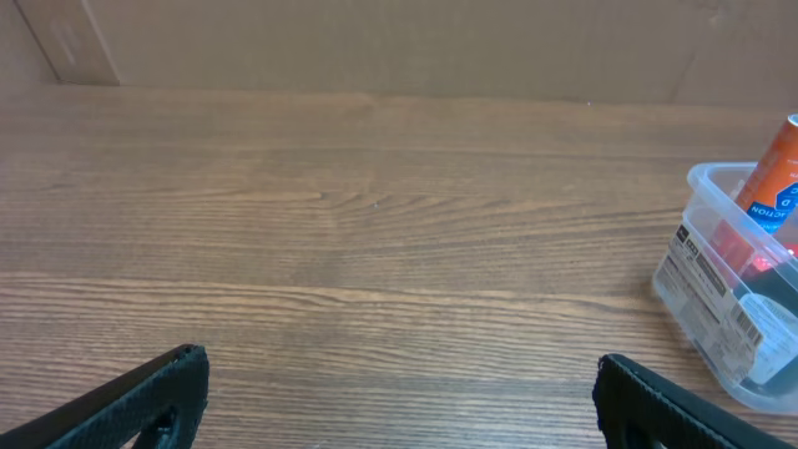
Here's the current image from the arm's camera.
* **the container at pixel (730, 298) lateral displacement relative to the gripper (millimetres; positive means right):** +192
* **the container at pixel (730, 298) approach depth from the gripper tips (millimetres):** 120
